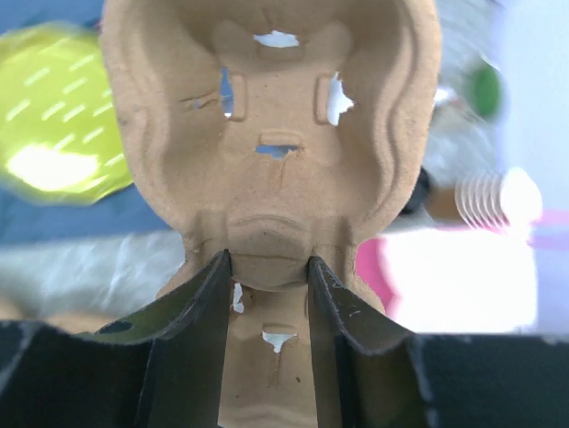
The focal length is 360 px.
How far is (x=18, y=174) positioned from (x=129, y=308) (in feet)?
0.654

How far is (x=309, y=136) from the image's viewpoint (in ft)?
0.529

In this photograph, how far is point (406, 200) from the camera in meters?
0.129

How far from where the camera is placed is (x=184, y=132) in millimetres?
140

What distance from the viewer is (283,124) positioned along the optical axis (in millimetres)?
162

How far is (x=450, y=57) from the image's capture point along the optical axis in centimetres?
75.2

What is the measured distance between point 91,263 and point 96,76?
0.744 ft

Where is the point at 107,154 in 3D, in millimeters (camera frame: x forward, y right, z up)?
(439, -217, 73)

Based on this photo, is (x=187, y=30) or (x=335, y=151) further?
(x=335, y=151)

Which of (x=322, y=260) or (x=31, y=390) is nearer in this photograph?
(x=31, y=390)

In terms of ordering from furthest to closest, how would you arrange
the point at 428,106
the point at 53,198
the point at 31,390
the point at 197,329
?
the point at 53,198 → the point at 428,106 → the point at 197,329 → the point at 31,390

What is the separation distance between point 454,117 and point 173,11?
0.631 meters

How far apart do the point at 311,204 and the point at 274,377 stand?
4.15 inches

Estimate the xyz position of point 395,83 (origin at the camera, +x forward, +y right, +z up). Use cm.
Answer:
(11.5, 3.6, 4.2)

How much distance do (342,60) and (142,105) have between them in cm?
7.8

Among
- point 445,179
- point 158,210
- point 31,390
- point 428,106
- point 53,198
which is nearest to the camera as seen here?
point 31,390

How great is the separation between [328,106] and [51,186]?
384 mm

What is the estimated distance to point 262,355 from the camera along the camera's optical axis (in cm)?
20.0

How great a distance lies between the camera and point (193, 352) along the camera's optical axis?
0.082 meters

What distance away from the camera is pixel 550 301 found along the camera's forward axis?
2.480 feet

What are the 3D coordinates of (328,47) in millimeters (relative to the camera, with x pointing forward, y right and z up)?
(141, 17, 65)

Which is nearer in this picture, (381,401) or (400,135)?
(381,401)

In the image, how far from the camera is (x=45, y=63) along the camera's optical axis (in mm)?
412
